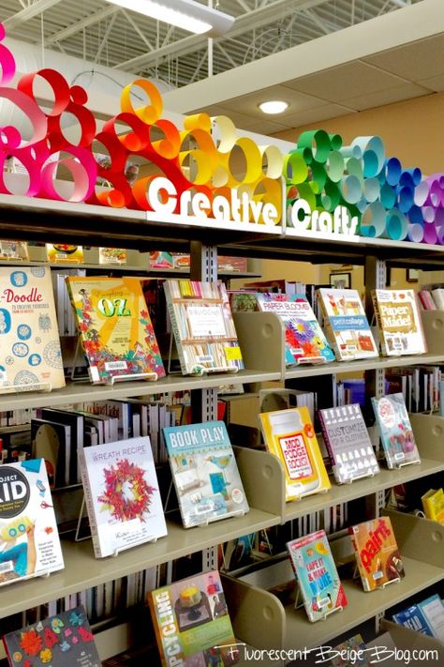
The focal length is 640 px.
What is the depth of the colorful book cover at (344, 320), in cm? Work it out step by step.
Opposite edges: (333, 287), (358, 360)
Real size: about 33.2 cm
Apparent size = sqrt((358 - 333)^2 + (360 - 287)^2) = 77 px
Depth = focal length * real size / apparent size = 640 * 33.2 / 77 = 275.9 cm
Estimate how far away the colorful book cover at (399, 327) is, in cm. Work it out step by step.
Opposite edges: (393, 289), (405, 356)
Real size: about 31.4 cm
Apparent size = sqrt((405 - 393)^2 + (356 - 289)^2) = 68 px
Depth = focal length * real size / apparent size = 640 * 31.4 / 68 = 295.5 cm
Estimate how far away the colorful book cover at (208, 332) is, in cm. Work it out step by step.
Opposite edges: (192, 280), (213, 373)
Real size: about 32.9 cm
Apparent size = sqrt((213 - 192)^2 + (373 - 280)^2) = 95 px
Depth = focal length * real size / apparent size = 640 * 32.9 / 95 = 221.6 cm
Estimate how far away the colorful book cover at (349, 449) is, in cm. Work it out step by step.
Opposite edges: (338, 406), (359, 480)
Real size: about 32.5 cm
Apparent size = sqrt((359 - 338)^2 + (480 - 406)^2) = 77 px
Depth = focal length * real size / apparent size = 640 * 32.5 / 77 = 270.1 cm
